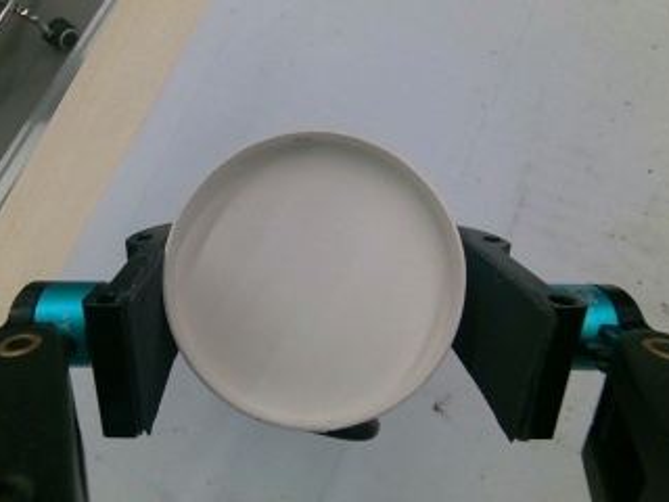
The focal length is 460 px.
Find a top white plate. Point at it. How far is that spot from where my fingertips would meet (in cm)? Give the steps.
Where the fingertips would meet: pixel (310, 280), depth: about 11.4 cm
Top white plate: pixel (316, 266), depth: about 9.1 cm
Forward = object depth - fingertip depth = 9.1 - 11.4 = -2.3 cm
Right of the fingertips: about -0.1 cm
Down from the fingertips: about -0.4 cm
Distance = sqrt(forward^2 + right^2 + down^2) = sqrt((-2.3)^2 + (-0.1)^2 + (-0.4)^2) = 2.3 cm
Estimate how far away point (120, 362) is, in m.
0.076
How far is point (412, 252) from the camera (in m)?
0.091
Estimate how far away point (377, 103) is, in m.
0.293
